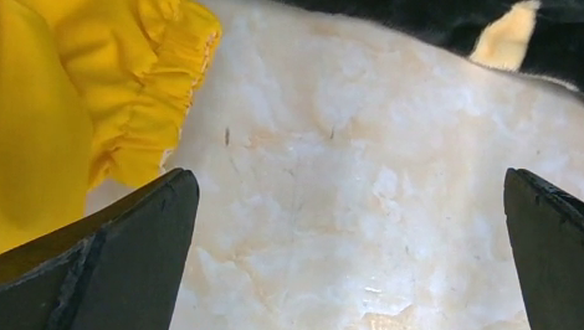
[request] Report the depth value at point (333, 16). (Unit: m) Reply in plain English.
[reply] In this image, the depth of point (333, 16) is roughly 0.300 m.
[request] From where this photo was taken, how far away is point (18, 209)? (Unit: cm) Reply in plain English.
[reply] Relative to the camera, point (18, 209) sits at a depth of 19.2 cm.
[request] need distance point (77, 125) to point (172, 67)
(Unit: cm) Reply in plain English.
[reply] As the crow flies, point (77, 125) to point (172, 67) is 4.9 cm.
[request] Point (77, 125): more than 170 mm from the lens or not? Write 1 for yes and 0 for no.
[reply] 1
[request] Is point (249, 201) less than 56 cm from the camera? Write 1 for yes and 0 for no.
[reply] 1
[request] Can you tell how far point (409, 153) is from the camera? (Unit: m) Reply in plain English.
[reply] The depth of point (409, 153) is 0.301 m.
